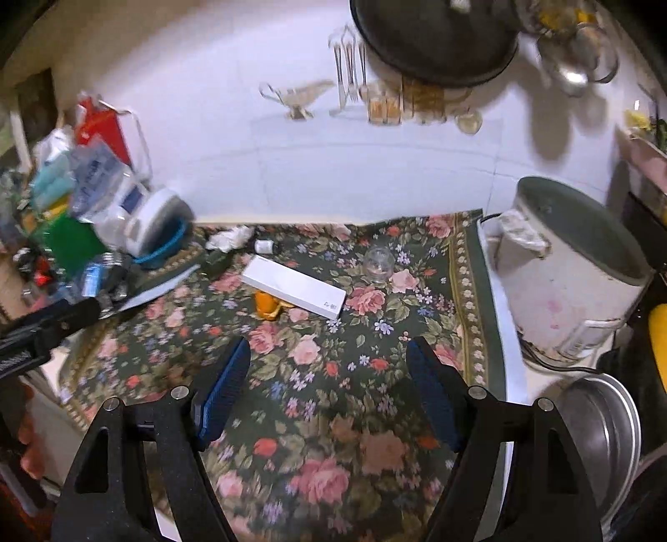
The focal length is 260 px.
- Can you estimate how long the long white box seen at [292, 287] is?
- 153 millimeters
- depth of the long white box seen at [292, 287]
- 366 millimeters
